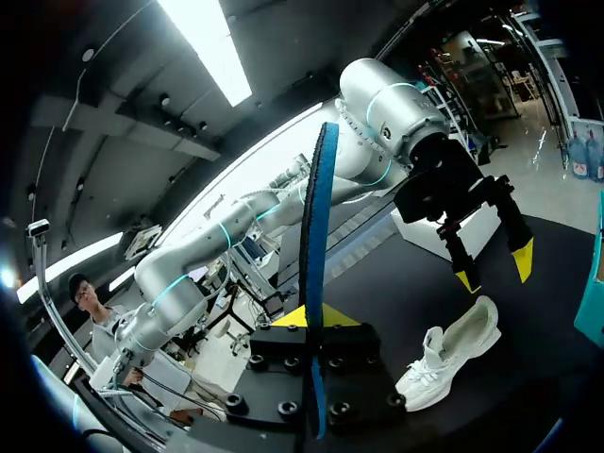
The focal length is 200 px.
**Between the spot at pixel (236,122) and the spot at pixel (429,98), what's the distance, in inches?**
165.9 inches.

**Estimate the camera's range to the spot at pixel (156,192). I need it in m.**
3.677 metres.

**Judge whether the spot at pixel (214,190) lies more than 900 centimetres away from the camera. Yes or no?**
No.

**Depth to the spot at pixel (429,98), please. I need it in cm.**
235.3 centimetres.

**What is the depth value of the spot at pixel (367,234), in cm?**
113.5 centimetres.

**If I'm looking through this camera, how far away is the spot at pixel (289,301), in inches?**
40.5 inches.

